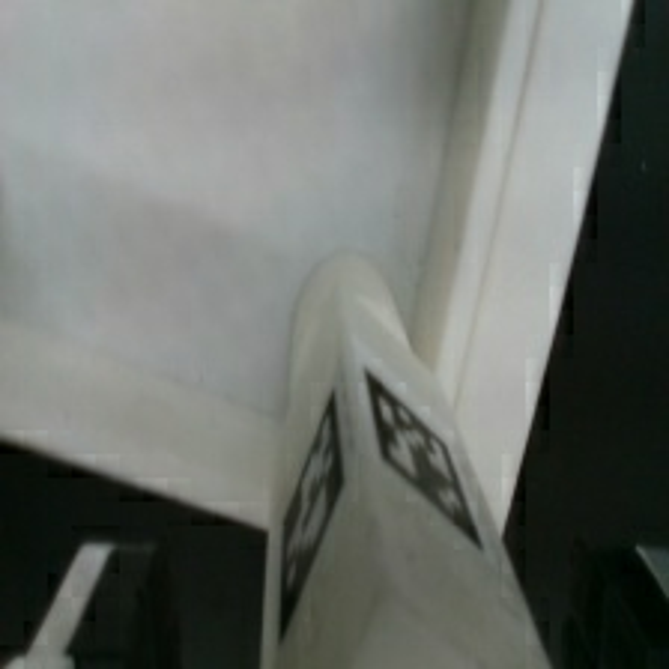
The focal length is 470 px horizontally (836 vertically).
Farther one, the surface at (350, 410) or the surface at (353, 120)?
the surface at (353, 120)

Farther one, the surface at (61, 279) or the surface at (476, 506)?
the surface at (61, 279)

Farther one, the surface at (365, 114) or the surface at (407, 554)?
the surface at (365, 114)

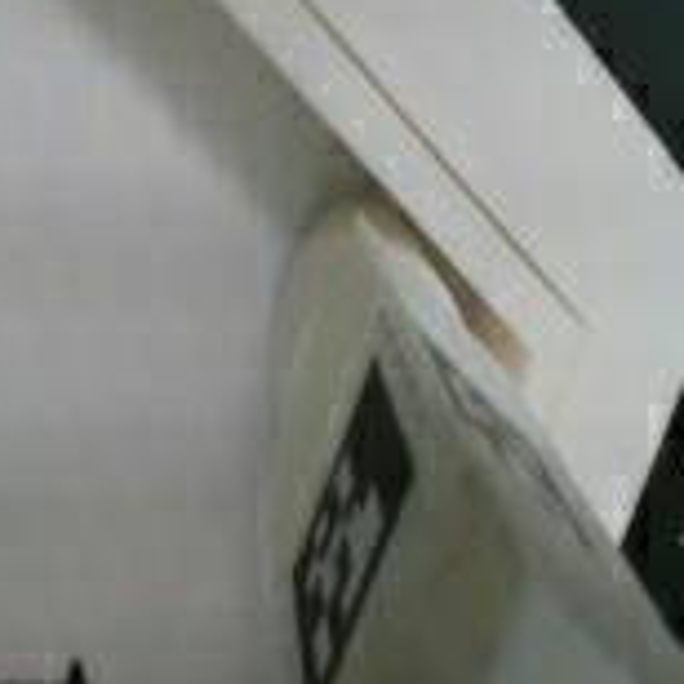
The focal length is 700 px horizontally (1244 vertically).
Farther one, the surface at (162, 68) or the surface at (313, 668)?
the surface at (162, 68)

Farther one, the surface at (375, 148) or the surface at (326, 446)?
the surface at (375, 148)

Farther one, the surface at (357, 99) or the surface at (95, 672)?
the surface at (95, 672)

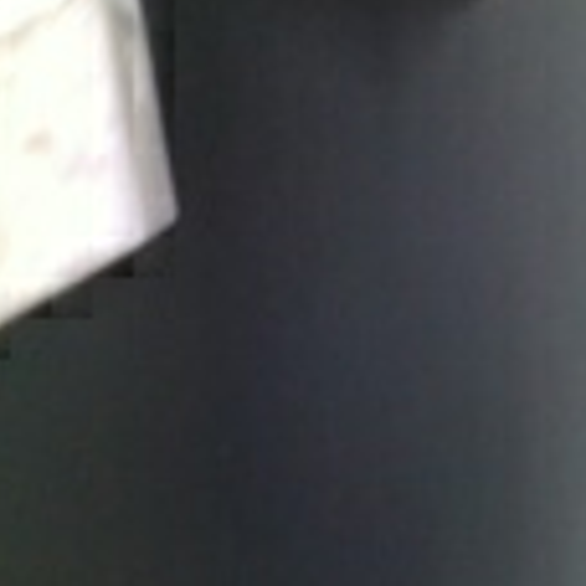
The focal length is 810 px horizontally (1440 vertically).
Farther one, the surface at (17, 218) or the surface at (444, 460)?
the surface at (444, 460)

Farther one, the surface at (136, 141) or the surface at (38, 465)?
the surface at (38, 465)

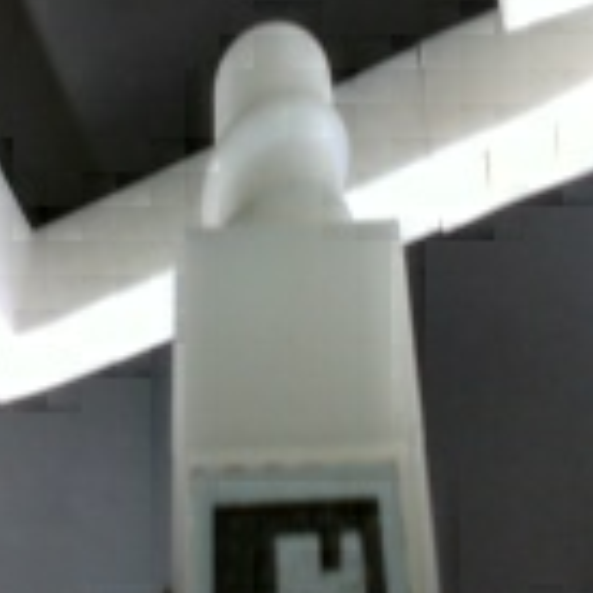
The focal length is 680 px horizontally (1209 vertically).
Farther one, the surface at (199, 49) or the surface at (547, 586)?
the surface at (547, 586)

